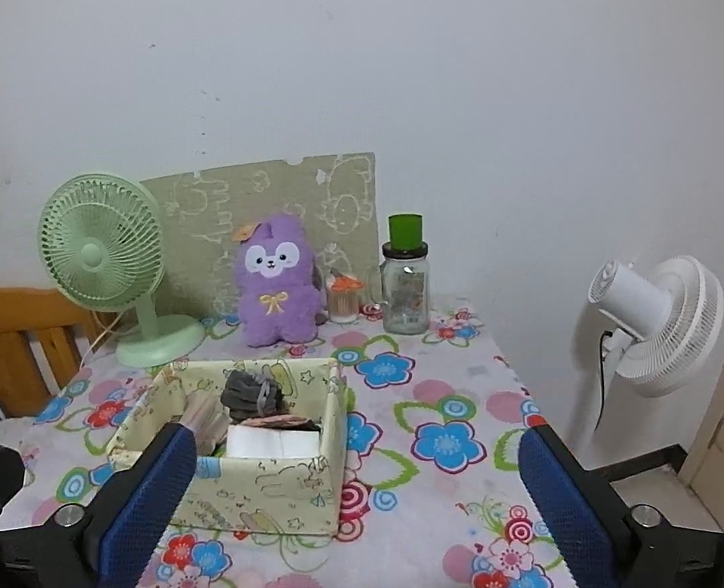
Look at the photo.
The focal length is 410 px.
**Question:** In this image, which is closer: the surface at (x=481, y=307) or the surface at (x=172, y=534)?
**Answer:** the surface at (x=172, y=534)

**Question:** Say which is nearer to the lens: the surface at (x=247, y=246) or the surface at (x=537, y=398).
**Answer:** the surface at (x=247, y=246)

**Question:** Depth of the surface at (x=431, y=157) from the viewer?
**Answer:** about 70 centimetres

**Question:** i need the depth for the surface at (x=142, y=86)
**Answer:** about 61 centimetres

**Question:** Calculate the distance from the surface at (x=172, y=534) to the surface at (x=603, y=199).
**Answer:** about 91 centimetres

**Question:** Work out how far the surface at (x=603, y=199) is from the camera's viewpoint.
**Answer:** about 74 centimetres

